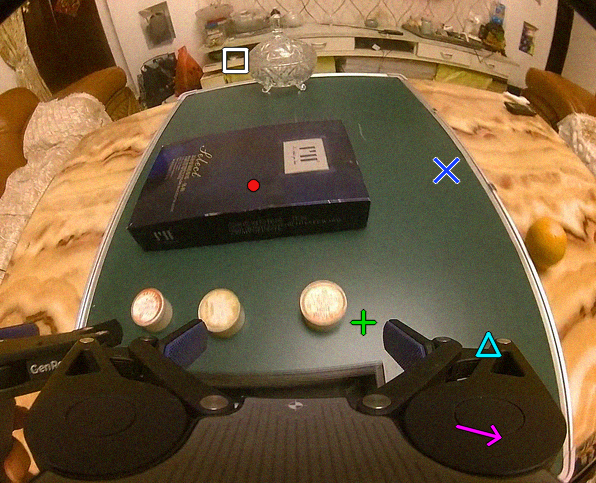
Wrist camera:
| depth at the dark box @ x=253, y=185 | 11.6 inches |
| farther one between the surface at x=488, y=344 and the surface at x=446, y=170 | The surface at x=446, y=170 |
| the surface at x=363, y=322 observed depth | 10.0 inches |
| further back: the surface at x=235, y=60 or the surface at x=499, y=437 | The surface at x=235, y=60 |
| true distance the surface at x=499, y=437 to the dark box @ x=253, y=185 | 11.7 inches |
